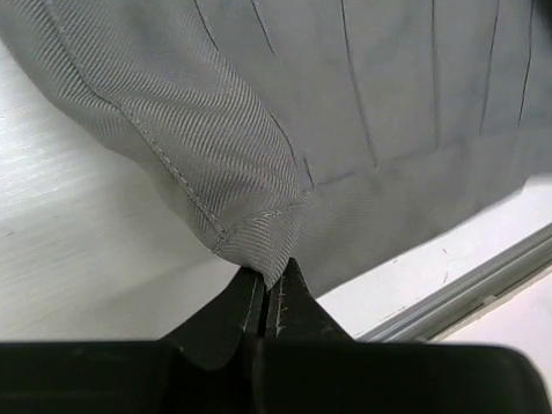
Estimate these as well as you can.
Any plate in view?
Nope

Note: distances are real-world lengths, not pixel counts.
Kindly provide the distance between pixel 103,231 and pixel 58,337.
1.9 inches

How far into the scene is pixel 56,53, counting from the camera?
5.6 inches

